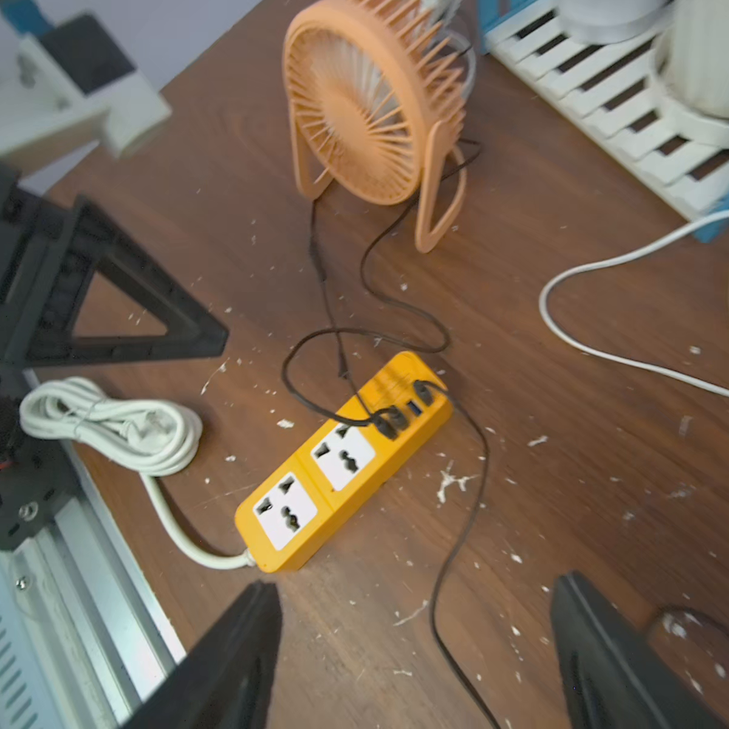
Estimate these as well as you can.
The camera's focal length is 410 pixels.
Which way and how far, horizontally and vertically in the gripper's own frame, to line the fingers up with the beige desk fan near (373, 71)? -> 1.7 cm left, 12.9 cm up
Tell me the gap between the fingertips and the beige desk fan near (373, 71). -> roughly 27.9 cm
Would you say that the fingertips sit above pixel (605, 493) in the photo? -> no
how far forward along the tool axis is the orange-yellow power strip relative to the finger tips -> roughly 13.7 cm
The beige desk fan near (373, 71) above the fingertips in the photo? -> yes
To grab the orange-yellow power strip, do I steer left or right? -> left
